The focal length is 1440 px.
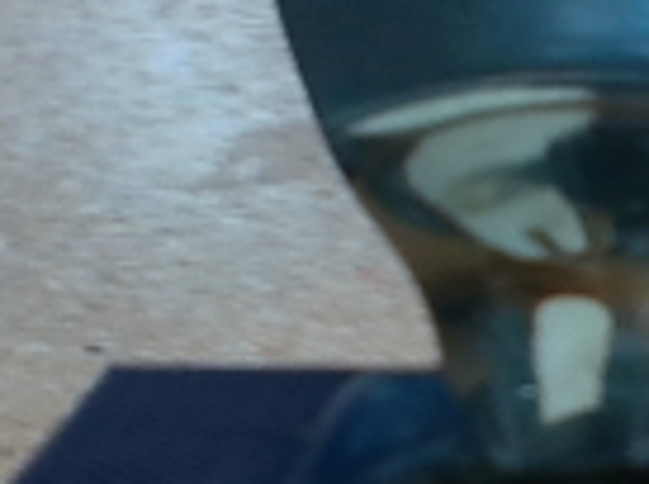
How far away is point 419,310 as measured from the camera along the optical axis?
24.0cm

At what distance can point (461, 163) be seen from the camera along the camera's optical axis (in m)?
0.109

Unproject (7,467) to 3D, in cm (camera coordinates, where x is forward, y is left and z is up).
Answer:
(25.9, 5.4, -3.9)

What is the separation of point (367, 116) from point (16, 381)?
15.9 cm

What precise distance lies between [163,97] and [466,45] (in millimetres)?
137

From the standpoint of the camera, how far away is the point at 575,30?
106 mm

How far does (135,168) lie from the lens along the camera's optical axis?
0.242 meters

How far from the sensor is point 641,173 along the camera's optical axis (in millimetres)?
107

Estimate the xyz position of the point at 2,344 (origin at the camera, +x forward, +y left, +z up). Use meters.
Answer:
(0.253, 0.054, -0.017)

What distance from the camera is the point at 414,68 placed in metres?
0.108

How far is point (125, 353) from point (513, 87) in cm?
15.4

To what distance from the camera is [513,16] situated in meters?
0.107

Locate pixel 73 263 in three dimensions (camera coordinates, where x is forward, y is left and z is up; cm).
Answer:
(24.8, 4.2, -0.3)

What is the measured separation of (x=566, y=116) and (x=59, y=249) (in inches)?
6.08

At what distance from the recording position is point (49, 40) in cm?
23.9

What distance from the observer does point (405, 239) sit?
110mm

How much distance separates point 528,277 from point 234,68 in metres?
0.135

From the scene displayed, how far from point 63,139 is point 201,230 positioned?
2.7 centimetres
